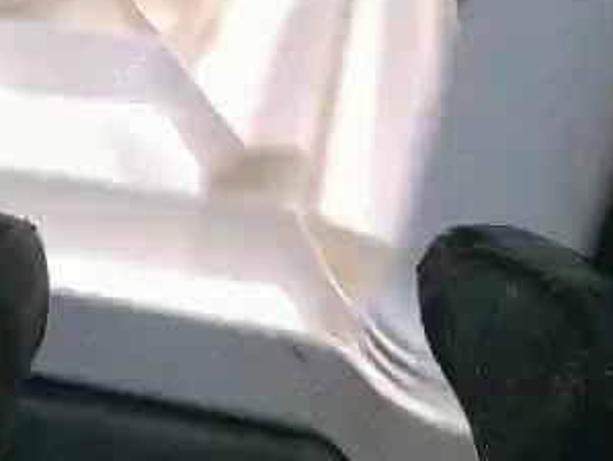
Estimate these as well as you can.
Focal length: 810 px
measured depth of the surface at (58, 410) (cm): 20.4
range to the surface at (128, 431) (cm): 20.0
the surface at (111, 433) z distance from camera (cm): 19.9
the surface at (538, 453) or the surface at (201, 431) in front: surface at (538, 453)
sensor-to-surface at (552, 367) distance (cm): 8.7
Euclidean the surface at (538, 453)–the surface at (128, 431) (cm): 13.4
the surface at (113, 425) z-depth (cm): 20.1
